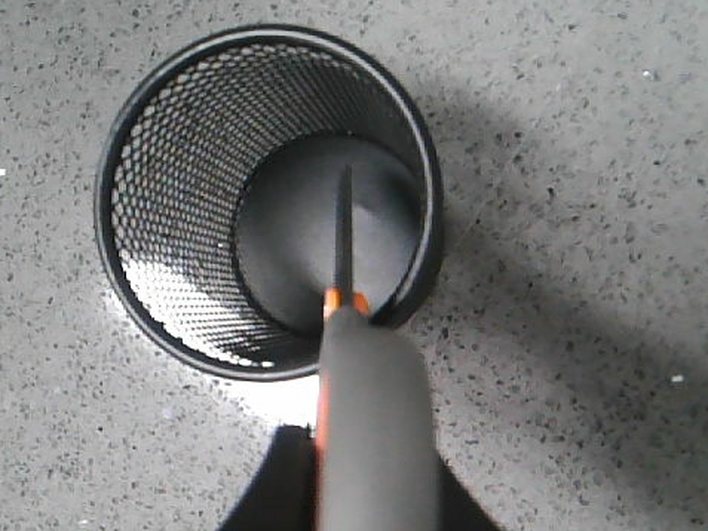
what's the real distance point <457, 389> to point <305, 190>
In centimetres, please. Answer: 9.4 centimetres
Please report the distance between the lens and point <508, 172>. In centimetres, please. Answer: 26.9 centimetres
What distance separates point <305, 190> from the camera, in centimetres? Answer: 27.5 centimetres
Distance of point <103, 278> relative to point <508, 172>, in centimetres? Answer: 16.4 centimetres
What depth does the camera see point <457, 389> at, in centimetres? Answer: 26.6 centimetres
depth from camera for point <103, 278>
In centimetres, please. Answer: 29.1 centimetres
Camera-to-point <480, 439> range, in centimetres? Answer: 26.4 centimetres
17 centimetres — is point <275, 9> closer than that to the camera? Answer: No
